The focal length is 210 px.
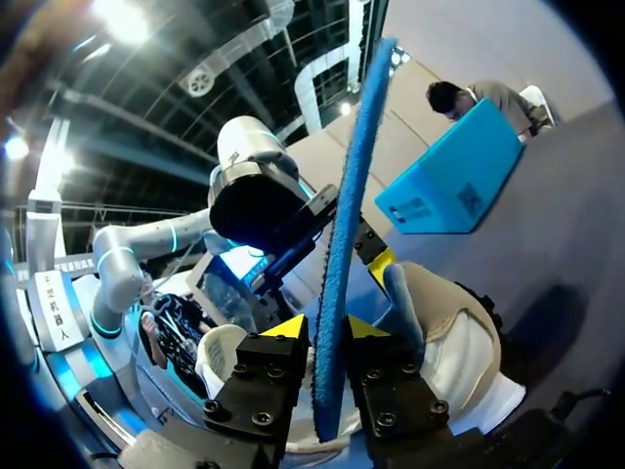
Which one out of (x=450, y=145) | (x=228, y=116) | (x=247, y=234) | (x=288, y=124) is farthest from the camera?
(x=288, y=124)

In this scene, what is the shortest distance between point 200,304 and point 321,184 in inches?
89.25

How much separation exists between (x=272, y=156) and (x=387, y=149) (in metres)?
2.230

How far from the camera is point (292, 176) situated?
0.241 meters

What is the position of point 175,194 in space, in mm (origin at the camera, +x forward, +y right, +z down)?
(4196, -3924, -1179)

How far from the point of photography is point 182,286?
8.380 feet

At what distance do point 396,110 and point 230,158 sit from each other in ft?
8.300

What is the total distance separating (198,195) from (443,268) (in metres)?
6.130

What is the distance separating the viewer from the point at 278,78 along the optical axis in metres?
3.580

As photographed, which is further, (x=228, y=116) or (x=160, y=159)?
(x=228, y=116)

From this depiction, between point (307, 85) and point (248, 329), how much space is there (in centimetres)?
516.9

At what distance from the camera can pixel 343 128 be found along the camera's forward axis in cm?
211.4

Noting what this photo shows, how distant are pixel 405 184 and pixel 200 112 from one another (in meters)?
4.642

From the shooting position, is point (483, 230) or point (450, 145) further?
point (450, 145)

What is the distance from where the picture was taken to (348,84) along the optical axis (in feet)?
15.374

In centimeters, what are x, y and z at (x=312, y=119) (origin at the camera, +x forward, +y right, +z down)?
(492.9, -39.5, -329.5)

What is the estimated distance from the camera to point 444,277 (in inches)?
9.91

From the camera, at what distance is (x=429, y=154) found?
0.889 ft

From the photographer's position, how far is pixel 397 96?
1970mm

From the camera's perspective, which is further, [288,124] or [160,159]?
[288,124]

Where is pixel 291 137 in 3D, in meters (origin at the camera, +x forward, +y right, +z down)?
(5.318, -1.002, -2.952)

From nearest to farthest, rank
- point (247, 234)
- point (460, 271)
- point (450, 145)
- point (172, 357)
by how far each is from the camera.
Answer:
point (247, 234) < point (460, 271) < point (450, 145) < point (172, 357)

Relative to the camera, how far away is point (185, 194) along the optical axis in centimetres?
449.5
